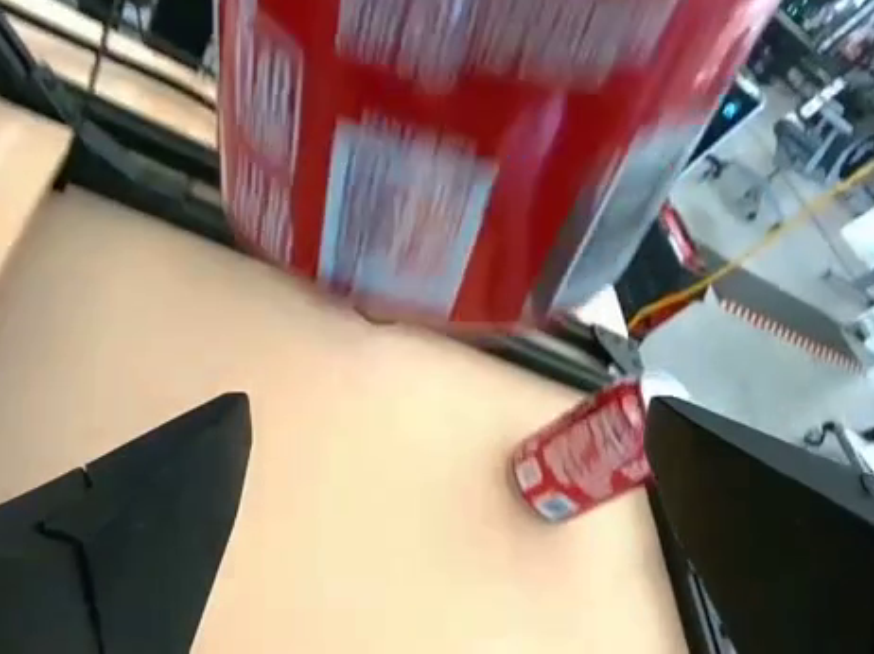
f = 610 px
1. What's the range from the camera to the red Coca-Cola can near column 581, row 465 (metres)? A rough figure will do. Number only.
0.40
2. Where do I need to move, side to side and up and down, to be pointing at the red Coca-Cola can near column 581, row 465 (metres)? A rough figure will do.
right 0.11, down 0.17
